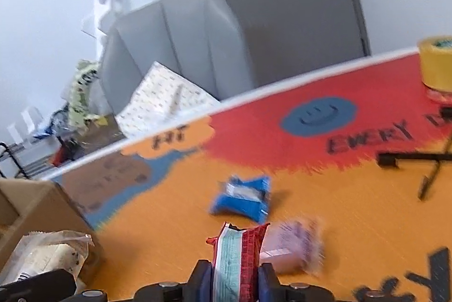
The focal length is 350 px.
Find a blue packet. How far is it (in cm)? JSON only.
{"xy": [242, 195], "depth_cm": 31.7}
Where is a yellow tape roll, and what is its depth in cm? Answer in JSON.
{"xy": [447, 61], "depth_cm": 35.0}
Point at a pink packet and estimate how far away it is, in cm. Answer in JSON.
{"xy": [294, 247], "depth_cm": 24.7}
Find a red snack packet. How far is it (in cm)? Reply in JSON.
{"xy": [235, 280], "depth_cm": 12.9}
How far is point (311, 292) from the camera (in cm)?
9.7
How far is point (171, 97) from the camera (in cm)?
101.8
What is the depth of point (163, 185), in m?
0.42
